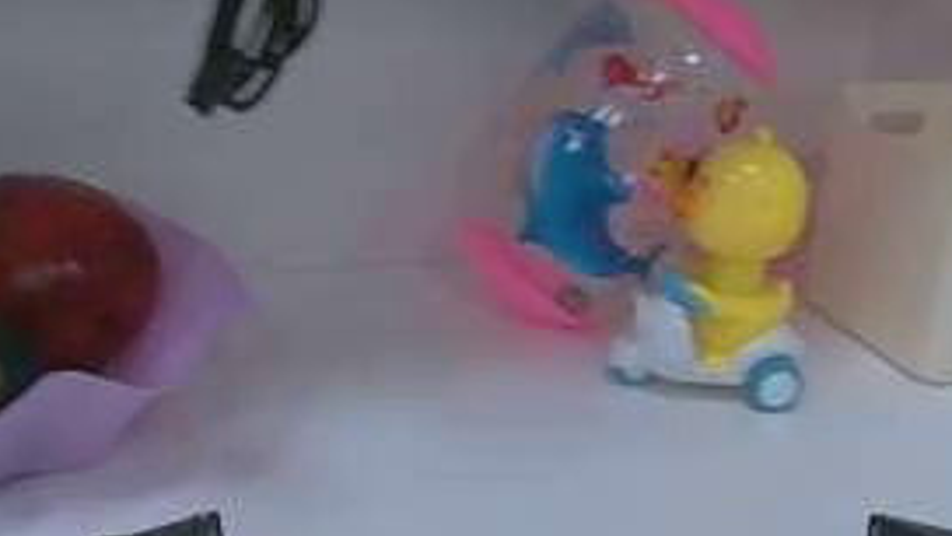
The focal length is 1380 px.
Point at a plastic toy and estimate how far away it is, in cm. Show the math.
Pixel: (712, 320)
Edge pixels: (704, 384), (757, 130)
Apparent size = √((757 − 704)² + (384 − 130)²) = 259 px
Real size ≈ 11.6 cm
Distance = focal length × real size ÷ apparent size = 1380 × 11.6 ÷ 259 = 61.8 cm
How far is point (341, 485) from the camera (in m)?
0.524
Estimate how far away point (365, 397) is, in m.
0.591
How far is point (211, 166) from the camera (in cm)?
67.2
